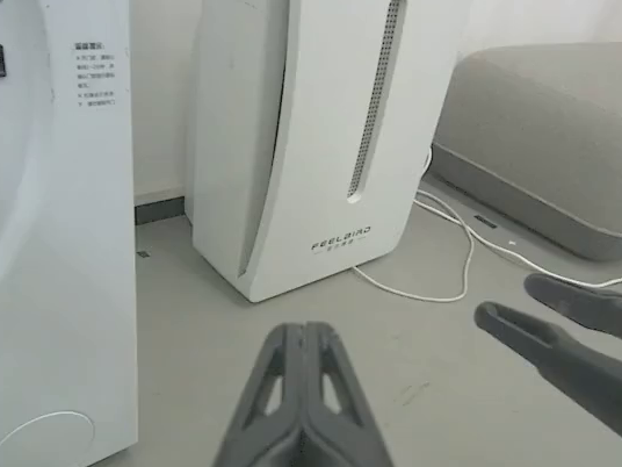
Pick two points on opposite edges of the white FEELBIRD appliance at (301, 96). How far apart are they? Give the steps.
Actual span ~ 39.5 cm
Endpoints: (195, 89), (441, 107)
Span in the image = sqrt((441 - 195)**2 + (107 - 89)**2) = 247 px
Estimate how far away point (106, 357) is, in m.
0.594
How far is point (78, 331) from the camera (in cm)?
54.8
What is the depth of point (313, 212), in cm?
92.6
